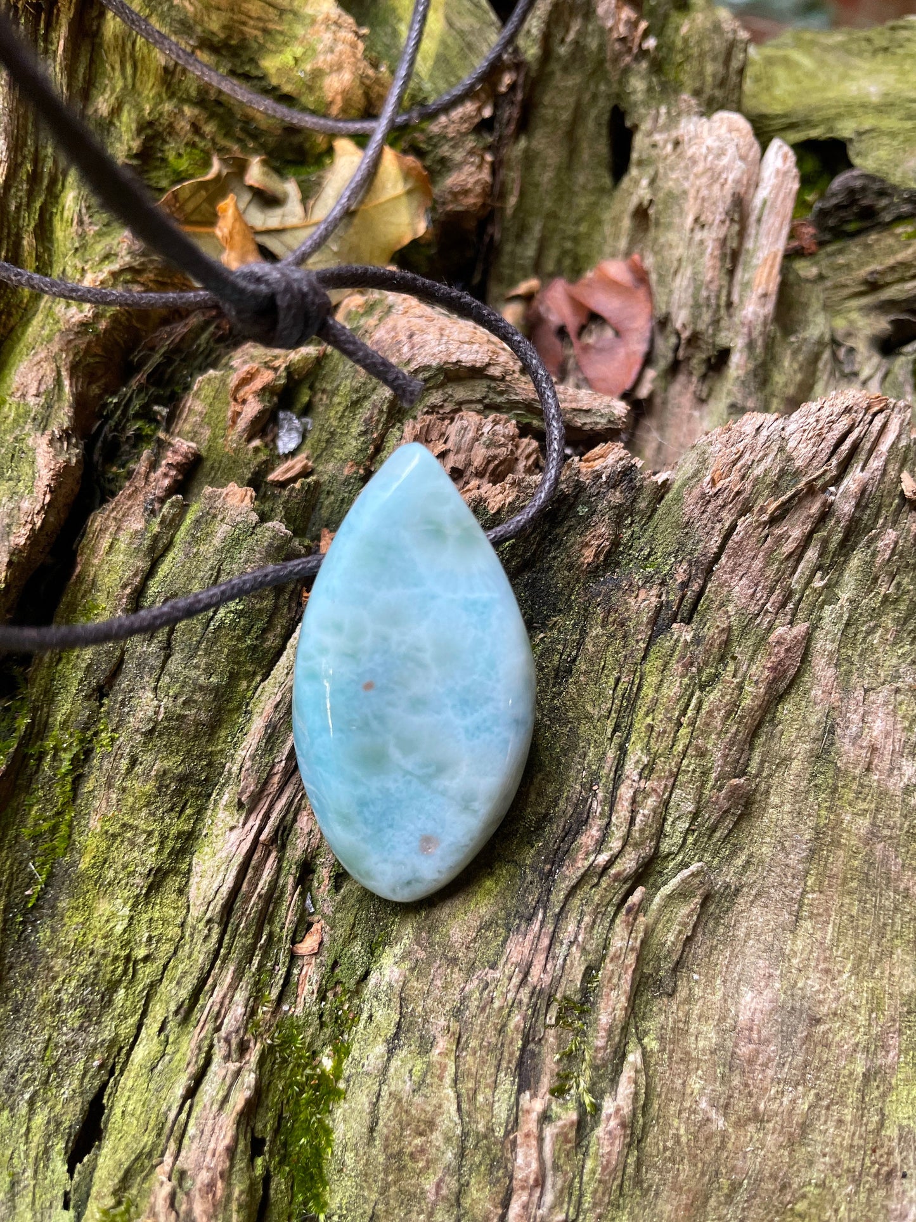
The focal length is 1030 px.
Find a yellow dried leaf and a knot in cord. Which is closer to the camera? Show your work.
Yellow dried leaf: pixel (291, 215), depth ≈ 10.7 cm
Knot in cord: pixel (280, 304), depth ≈ 7.7 cm
Depths: 7.7 < 10.7
Closer: knot in cord
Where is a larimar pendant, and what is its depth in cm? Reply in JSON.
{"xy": [411, 686], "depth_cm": 8.1}
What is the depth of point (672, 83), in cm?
12.7
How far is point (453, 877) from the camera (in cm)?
8.2
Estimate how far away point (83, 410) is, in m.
0.098
